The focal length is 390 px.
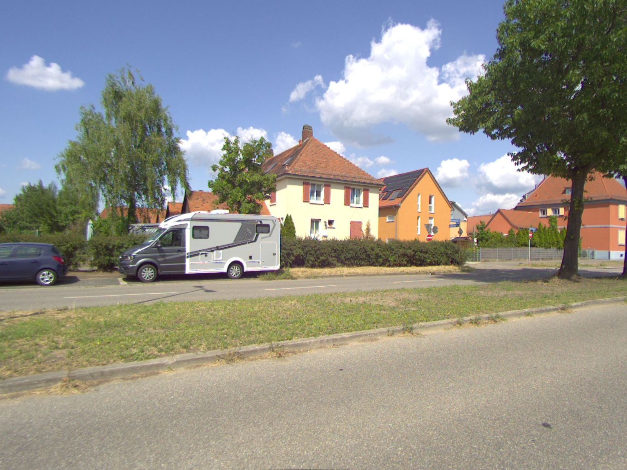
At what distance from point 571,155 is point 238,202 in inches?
567

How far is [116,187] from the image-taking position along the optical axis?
24.8 m

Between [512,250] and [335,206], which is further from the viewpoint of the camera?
[512,250]

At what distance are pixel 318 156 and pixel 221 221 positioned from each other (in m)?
17.0

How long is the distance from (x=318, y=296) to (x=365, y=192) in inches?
968

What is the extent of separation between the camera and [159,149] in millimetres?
28299

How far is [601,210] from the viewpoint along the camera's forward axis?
42855 mm

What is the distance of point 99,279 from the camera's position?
48.1 feet

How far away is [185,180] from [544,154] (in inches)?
954

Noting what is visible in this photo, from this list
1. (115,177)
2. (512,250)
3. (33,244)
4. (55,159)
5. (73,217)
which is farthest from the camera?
(512,250)

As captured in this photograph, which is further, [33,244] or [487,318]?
[33,244]

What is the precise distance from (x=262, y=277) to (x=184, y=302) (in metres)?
8.98

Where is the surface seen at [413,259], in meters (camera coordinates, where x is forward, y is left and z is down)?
(25.87, -6.65, 1.60)

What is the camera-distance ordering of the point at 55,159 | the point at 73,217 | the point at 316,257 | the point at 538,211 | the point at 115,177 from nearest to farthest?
the point at 316,257
the point at 73,217
the point at 115,177
the point at 55,159
the point at 538,211

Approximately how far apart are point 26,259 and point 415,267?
1838 centimetres

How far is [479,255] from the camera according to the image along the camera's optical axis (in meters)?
35.0

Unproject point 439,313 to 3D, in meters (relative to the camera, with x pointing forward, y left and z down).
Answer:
(7.00, -2.28, 1.37)

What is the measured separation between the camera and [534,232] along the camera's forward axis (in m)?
39.1

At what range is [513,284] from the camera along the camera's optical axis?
11.9m

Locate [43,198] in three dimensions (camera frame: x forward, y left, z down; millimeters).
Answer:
(41432, 29307, -3790)

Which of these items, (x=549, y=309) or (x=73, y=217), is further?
(x=73, y=217)

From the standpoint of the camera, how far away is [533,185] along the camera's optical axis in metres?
54.2

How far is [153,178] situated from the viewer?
94.4ft
